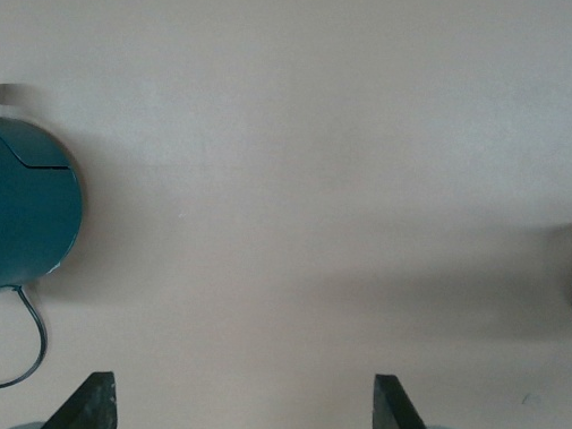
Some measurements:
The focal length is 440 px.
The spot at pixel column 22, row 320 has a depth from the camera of 0.621 m.
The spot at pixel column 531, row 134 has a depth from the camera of 0.610 m.
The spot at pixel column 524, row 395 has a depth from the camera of 0.640 m.
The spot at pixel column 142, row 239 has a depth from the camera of 0.615 m.
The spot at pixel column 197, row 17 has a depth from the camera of 0.593 m.
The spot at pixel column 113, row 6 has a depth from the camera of 0.590 m.
